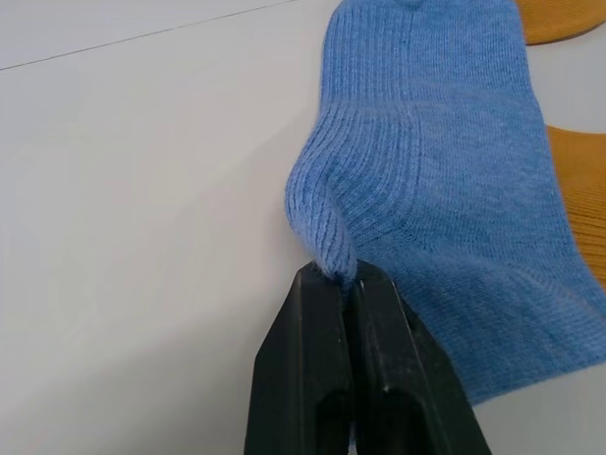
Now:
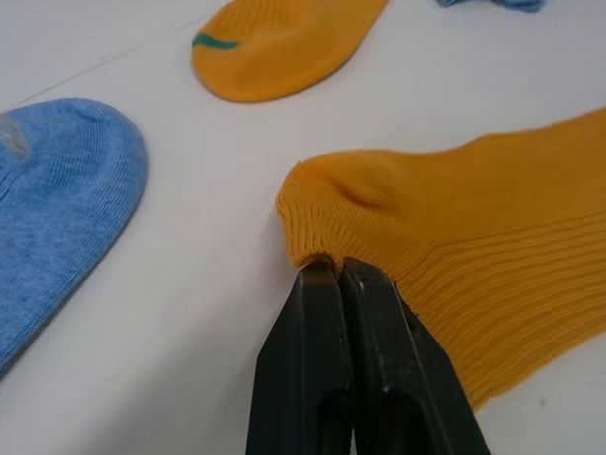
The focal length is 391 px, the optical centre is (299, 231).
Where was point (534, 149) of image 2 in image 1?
out of view
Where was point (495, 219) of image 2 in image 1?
out of view
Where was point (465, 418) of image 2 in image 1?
on the gripper
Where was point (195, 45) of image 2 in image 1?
out of view
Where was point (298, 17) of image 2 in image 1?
out of view
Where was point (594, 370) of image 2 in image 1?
out of view
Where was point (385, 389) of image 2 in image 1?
on the gripper
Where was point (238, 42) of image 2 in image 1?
out of view
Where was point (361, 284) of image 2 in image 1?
on the gripper
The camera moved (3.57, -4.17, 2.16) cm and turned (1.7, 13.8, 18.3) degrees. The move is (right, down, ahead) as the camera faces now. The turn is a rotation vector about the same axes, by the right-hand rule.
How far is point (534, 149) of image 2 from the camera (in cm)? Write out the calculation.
Same point in image 1: out of view, so can't triangulate
Depth by eye ≈ 14.6 cm
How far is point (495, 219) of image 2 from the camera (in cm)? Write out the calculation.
Same point in image 1: out of view, so can't triangulate
Depth by eye ≈ 12.3 cm
